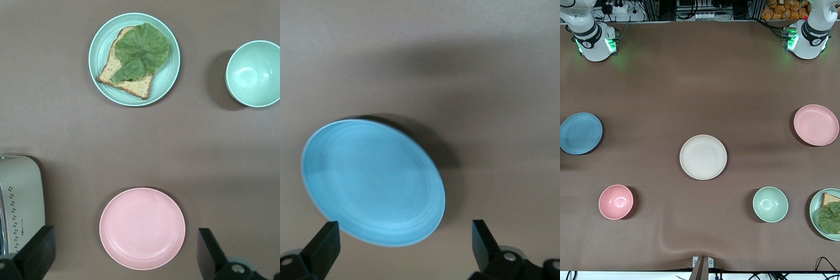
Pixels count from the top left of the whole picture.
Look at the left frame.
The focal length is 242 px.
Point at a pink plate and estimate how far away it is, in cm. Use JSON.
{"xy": [141, 228], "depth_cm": 57.2}
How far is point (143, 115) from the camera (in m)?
0.552
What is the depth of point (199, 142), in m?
0.555
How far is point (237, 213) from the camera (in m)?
0.568
